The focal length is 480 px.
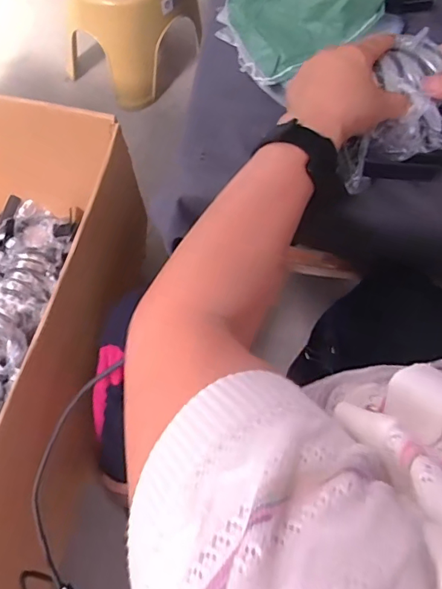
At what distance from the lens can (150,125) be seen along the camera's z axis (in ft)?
3.86

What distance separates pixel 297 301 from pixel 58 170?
511 mm

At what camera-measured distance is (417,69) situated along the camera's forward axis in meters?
0.43

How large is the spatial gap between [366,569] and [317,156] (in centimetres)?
28.0

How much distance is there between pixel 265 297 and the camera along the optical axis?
0.963 feet

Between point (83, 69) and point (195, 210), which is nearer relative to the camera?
point (195, 210)

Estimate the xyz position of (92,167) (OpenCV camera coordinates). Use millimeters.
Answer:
(-230, -228, 812)

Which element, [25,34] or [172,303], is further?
[25,34]

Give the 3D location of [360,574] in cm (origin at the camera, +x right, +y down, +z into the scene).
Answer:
(3.2, 6.5, 13.7)

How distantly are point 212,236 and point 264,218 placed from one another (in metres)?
0.04

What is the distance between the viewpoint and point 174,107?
117.5 centimetres

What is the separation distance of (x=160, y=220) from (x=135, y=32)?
2.343ft

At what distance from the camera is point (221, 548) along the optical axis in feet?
0.51

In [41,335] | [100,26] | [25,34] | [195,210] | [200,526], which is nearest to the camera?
[200,526]

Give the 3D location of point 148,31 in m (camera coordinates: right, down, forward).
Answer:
(-0.162, -0.604, 1.000)

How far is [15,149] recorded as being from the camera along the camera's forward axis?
0.78m

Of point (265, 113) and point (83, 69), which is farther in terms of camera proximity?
point (83, 69)

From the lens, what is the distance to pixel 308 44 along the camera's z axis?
0.52 m

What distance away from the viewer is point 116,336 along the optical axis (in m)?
0.68

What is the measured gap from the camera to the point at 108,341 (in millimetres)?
668

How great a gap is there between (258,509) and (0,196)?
85.9 cm

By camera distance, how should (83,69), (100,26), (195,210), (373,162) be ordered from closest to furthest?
(373,162)
(195,210)
(100,26)
(83,69)
